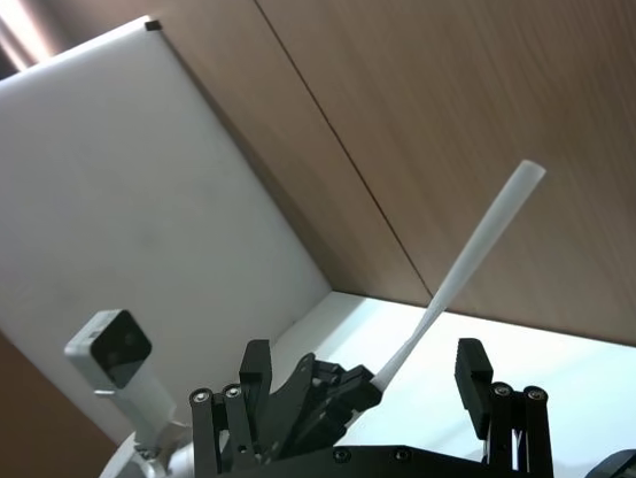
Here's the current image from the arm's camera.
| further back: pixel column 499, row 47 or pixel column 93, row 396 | pixel column 93, row 396 |
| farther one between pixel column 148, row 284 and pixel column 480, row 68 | pixel column 148, row 284 |
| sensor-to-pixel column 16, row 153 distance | 30.4in |
